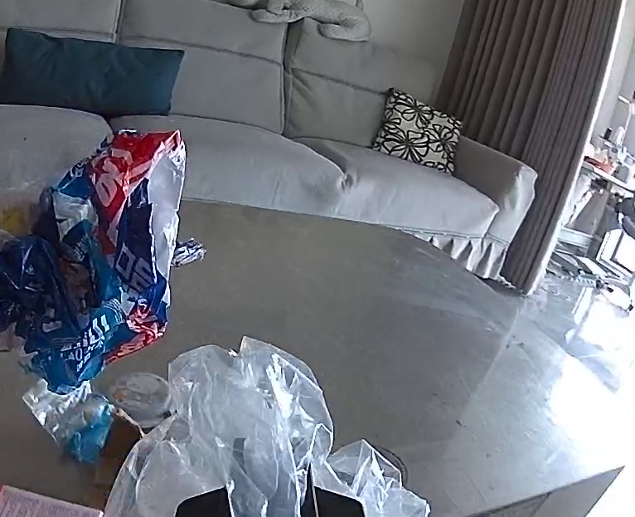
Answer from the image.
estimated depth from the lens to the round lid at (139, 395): 357 mm
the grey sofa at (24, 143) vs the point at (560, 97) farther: the point at (560, 97)
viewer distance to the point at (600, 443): 506 mm
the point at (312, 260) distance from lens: 757 mm
